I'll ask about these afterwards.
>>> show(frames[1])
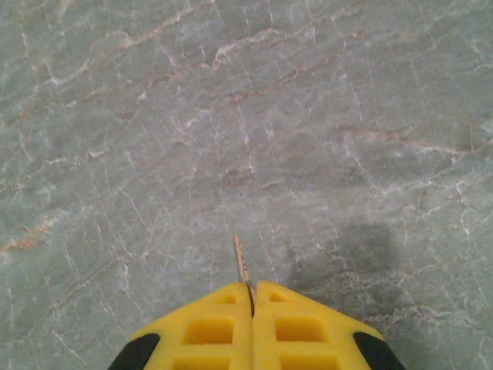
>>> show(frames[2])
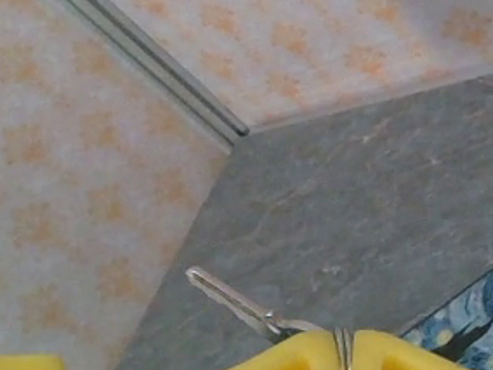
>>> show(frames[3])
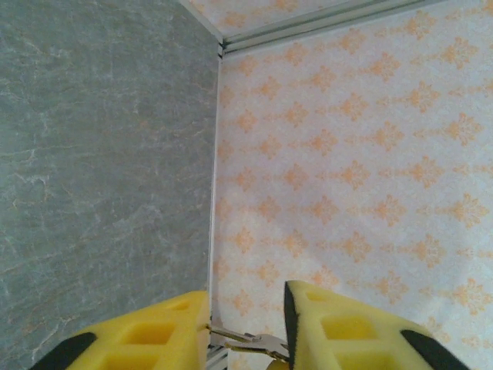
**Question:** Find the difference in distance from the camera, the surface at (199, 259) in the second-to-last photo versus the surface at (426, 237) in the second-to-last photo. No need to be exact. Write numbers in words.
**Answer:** twenty-six centimetres

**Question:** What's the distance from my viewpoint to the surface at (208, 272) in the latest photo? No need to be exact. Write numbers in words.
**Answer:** sixty-four centimetres

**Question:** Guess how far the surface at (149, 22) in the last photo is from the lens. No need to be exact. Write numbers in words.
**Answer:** fifty centimetres

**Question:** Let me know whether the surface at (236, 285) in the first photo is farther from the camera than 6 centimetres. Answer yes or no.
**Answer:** yes

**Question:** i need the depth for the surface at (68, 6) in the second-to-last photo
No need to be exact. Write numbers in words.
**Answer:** eighty-eight centimetres

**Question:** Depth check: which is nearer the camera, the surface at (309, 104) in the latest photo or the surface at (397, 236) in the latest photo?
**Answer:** the surface at (397, 236) in the latest photo

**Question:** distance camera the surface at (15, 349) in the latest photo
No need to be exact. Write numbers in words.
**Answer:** thirty-two centimetres

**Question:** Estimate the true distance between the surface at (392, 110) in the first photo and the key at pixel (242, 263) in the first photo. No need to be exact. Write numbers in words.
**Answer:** ten centimetres

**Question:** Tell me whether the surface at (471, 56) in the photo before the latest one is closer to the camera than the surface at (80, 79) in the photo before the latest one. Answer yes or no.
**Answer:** yes

